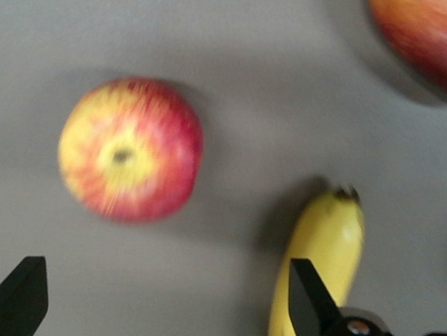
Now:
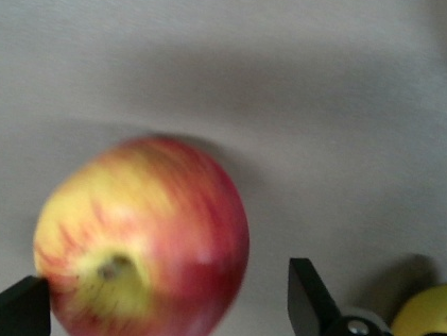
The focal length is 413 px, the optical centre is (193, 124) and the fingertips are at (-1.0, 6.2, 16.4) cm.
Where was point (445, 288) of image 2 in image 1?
[330, 193]
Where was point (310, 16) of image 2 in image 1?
out of view
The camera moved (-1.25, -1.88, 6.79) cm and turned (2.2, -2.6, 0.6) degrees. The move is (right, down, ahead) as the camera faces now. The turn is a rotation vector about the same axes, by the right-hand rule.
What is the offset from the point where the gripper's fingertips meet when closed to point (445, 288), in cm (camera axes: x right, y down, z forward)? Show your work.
Same point in image 1: (330, 193)
Lens distortion: small
Corrected for the turn = (330, 193) rotated by (-2.2, 2.6, -0.6) degrees = (353, 209)
Disparity in x = 353 − 445 = -92 px
Pixels from centre = 353 − 193 = 160 px
Depth = (focal length × move right − pixels from centre × move ahead) / disparity = (413 × (-1.25) − 160 × 6.79) / (-92) = (-516.25 − 1086.4) / (-92) = -1602.65 / (-92) = 17.4 cm
Right of the camera = (x − centre x) × depth / focal length = (445 − 193) × 17.4 / 413 = 10.6 cm
Down from the camera = (y − centre y) × depth / focal length = (288 − 124) × 17.4 / 413 = 6.9 cm
Offset = (right, down, depth) − fingertips = (10.6, 6.9, 17.4) − (-1.0, 6.2, 16.4) = (11.6, 0.7, 1.0) cm
Would closing now pinch that exact spot? no
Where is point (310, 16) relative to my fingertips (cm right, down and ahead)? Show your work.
Same point in image 1: out of view, so can't triangulate
Estimated depth ≈ 16.8 cm
Right of the camera = (x − centre x) × depth / focal length = (310 − 193) × 16.8 / 413 = 4.8 cm
Down from the camera = (y − centre y) × depth / focal length = (16 − 124) × 16.8 / 413 = -4.4 cm
Offset = (right, down, depth) − fingertips = (4.8, -4.4, 16.8) − (-1.0, 6.2, 16.4) = (5.8, -10.6, 0.4) cm
Would closing now pinch that exact spot? no
